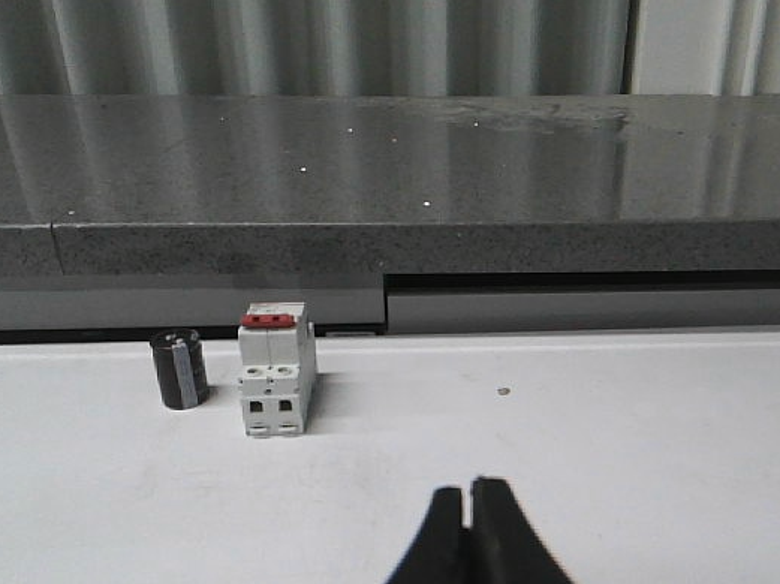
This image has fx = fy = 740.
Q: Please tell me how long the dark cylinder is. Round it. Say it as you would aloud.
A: five centimetres
